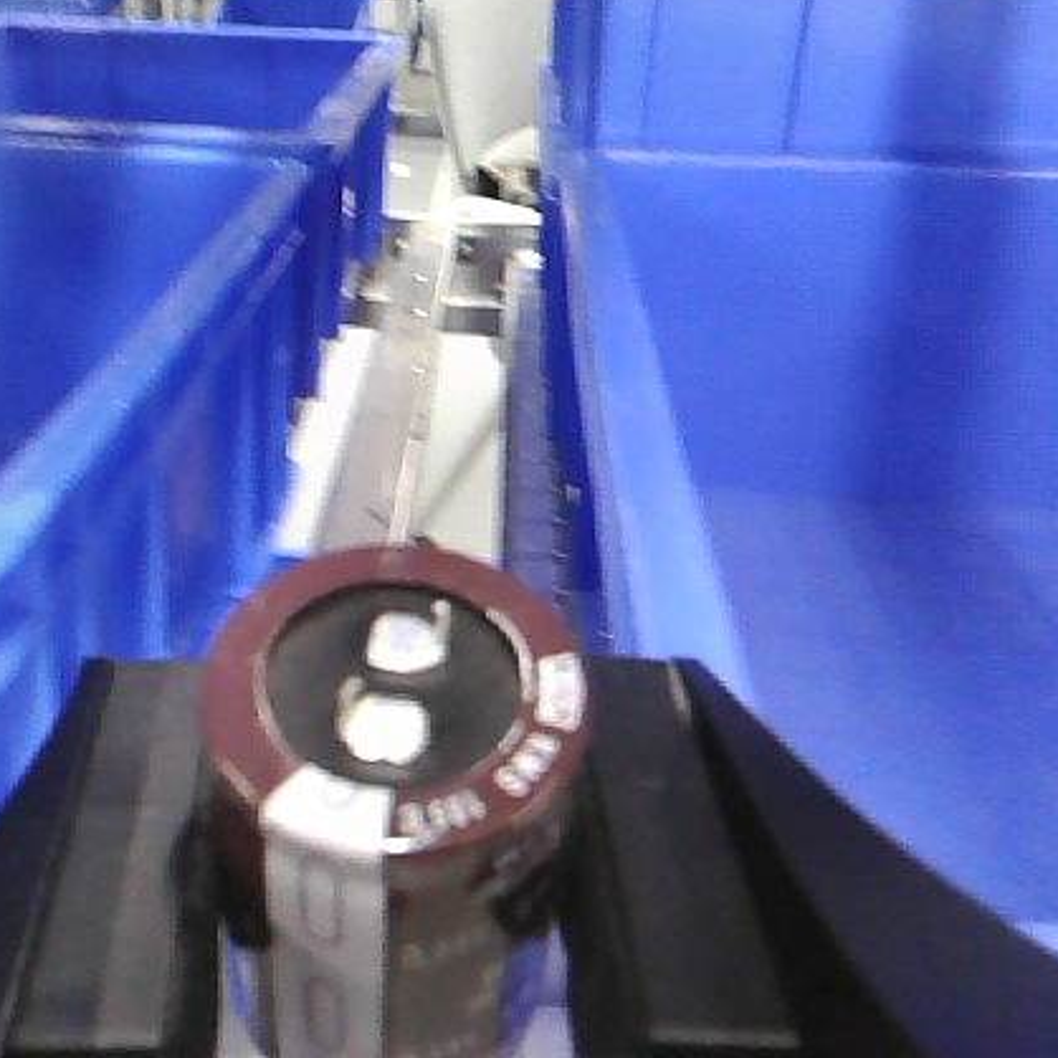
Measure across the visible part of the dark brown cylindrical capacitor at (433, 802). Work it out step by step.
Actual size ≈ 2.5 cm
Edge pixels: (213, 802), (570, 802)
Size in pixels = 570 - 213 = 357 px
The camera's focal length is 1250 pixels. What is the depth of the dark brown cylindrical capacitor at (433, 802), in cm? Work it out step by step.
Distance from the camera = focal length × actual size / size in pixels = 1250 × 2.5 / 357 = 8.8 cm
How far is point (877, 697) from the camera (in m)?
0.472
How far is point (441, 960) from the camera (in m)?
0.088
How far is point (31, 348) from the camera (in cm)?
63.1
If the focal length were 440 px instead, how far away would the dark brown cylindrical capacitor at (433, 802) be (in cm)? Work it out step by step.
Distance from the camera = focal length × actual size / size in pixels = 440 × 2.5 / 357 = 3.1 cm
